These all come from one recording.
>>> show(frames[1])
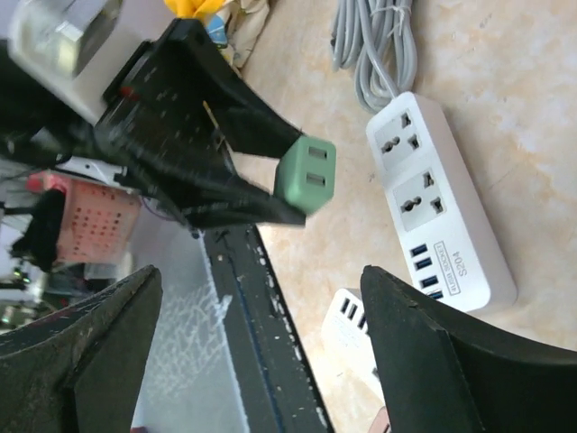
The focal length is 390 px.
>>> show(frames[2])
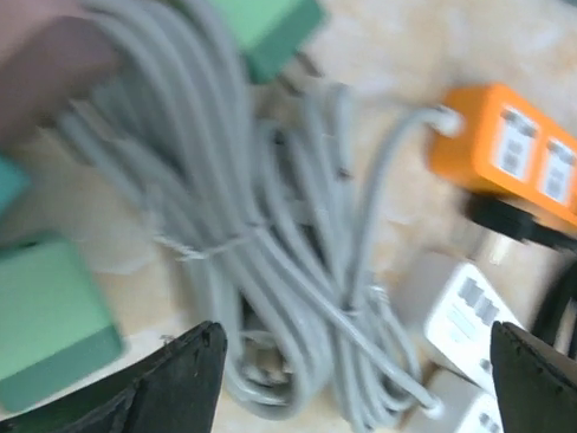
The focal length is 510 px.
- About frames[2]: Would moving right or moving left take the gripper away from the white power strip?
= left
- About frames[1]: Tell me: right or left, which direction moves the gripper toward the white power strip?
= right
